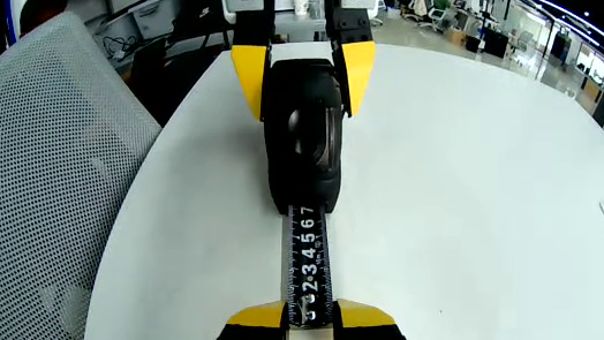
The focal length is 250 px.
[request] gripper aperture needed for the tape measure at (309, 267)? Say it as you would aloud.
[reply] Two centimetres
